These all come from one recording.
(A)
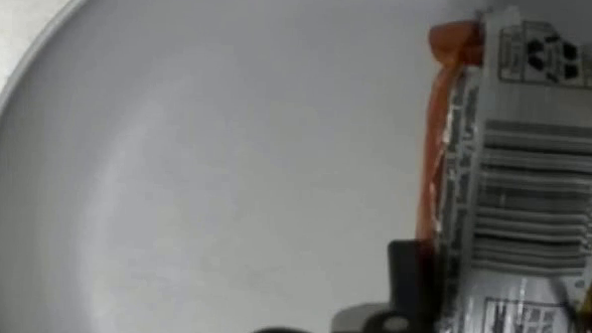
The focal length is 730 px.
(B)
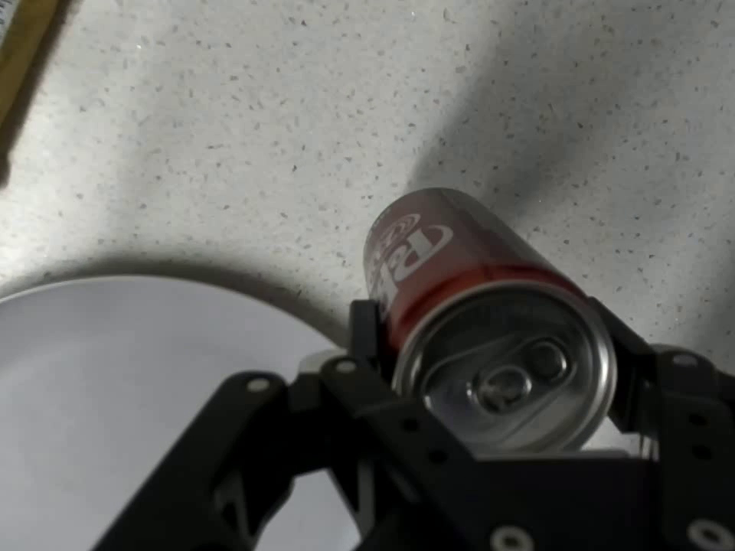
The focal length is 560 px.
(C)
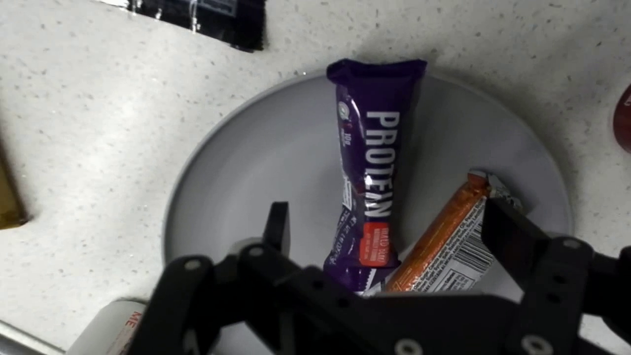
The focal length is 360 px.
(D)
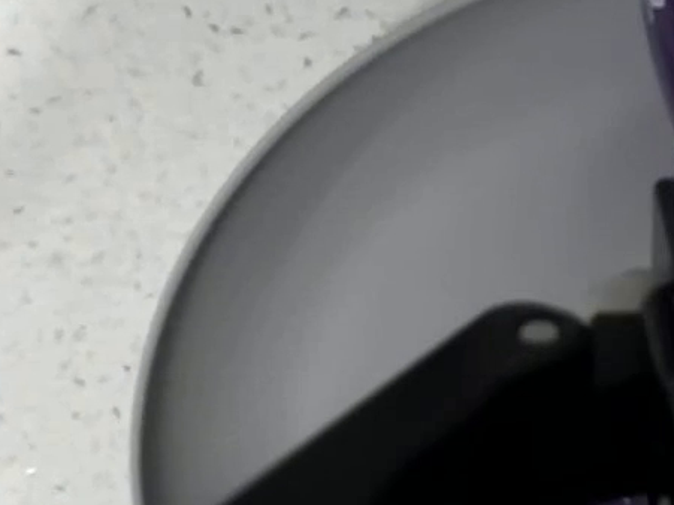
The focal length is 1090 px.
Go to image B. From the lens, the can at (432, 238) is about 16.0 centimeters away.
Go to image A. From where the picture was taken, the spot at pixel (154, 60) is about 22.6 centimeters away.
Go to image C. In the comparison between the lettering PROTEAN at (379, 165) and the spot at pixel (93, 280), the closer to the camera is the lettering PROTEAN at (379, 165).
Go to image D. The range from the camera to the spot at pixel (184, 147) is 24.5 centimeters.
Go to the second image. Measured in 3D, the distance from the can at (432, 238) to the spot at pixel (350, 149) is 10.1 centimeters.
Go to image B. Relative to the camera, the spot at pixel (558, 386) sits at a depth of 13.9 centimeters.
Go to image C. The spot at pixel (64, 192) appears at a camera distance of 23.5 centimeters.
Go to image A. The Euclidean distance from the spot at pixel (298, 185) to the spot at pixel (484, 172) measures 10.2 centimeters.
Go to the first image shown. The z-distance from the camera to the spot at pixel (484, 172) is 14.7 centimeters.
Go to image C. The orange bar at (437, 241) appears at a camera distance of 22.1 centimeters.
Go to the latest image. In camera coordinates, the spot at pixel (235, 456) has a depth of 27.0 centimeters.
